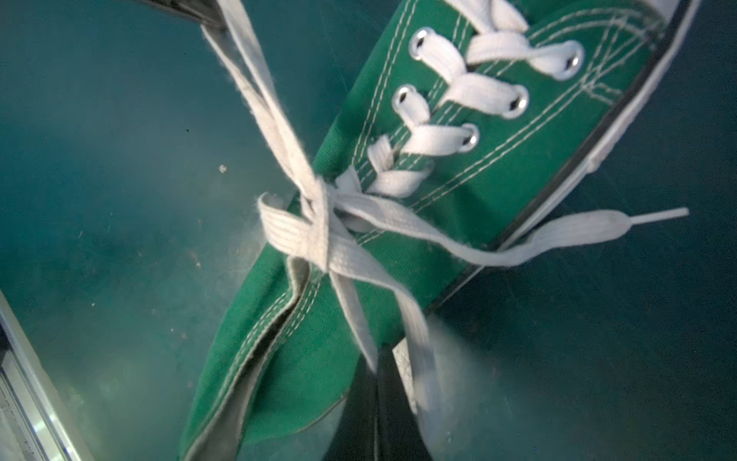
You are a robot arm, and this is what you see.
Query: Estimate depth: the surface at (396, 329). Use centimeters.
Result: 10.2
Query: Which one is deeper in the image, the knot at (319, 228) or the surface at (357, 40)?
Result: surface at (357, 40)
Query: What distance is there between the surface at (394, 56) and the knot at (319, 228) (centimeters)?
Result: 6.1
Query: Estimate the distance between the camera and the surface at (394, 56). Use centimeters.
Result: 9.1
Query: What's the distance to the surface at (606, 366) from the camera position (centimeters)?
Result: 10.3
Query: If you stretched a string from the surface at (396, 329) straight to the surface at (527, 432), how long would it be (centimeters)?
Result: 7.4
